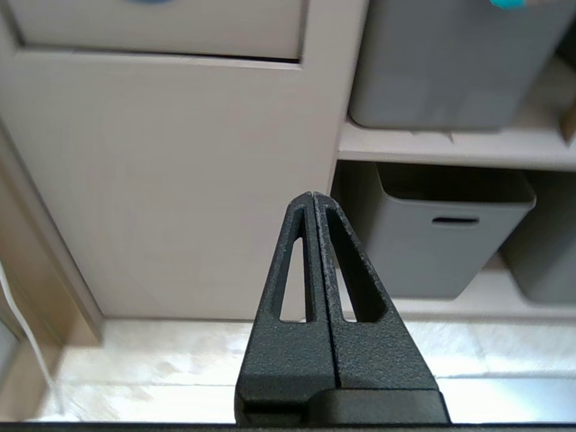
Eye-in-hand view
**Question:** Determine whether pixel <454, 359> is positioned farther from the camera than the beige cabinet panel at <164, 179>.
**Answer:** Yep

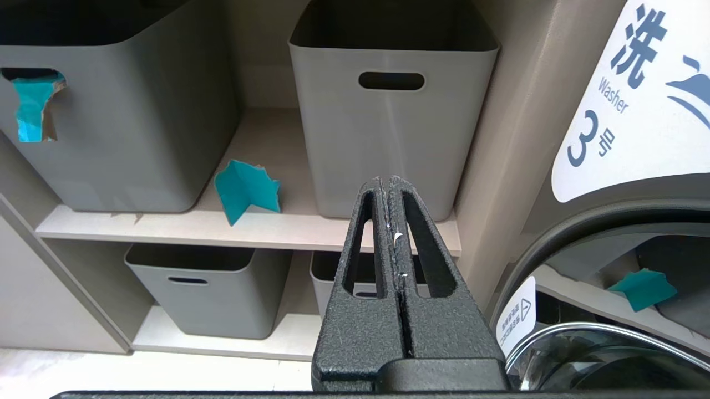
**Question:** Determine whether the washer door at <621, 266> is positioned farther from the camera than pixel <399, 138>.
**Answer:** Nope

